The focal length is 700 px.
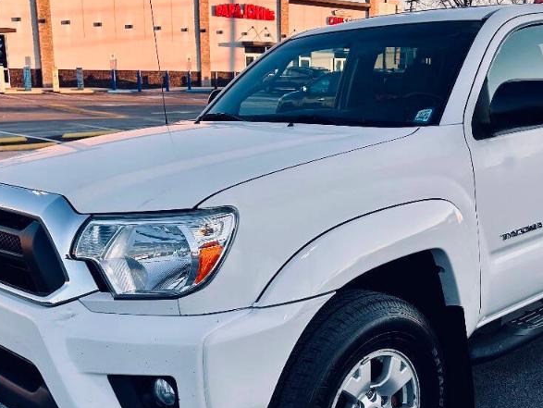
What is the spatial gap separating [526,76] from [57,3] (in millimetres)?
39844

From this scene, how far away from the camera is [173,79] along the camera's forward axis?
45890mm

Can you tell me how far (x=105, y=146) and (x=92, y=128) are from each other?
16.0m

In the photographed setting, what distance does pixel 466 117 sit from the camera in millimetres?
2766

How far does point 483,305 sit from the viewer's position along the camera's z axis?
281cm

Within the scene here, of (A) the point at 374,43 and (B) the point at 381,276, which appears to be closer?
(B) the point at 381,276

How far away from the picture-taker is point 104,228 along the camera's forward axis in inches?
84.3

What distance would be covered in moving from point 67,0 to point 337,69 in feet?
129

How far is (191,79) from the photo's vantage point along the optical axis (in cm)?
4698

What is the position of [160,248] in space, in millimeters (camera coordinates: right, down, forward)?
(-323, 131, 2092)

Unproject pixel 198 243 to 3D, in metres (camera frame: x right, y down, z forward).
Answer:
(-0.21, 0.12, 2.07)

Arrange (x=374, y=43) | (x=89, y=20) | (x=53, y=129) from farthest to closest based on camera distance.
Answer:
(x=89, y=20) > (x=53, y=129) > (x=374, y=43)

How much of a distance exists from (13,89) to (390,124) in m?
37.9

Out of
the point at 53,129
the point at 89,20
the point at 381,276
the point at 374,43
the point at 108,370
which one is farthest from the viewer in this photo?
the point at 89,20

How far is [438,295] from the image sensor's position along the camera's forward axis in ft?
8.71

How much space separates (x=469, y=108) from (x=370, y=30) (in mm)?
987

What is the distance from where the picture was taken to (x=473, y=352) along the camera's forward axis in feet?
9.19

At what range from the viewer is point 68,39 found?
40302 millimetres

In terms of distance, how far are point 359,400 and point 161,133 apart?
1500 millimetres

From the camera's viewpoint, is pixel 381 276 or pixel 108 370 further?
pixel 381 276

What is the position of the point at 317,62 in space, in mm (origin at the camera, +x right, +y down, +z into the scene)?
(248, -750, 3723)

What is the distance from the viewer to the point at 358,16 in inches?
2134

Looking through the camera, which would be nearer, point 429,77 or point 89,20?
point 429,77
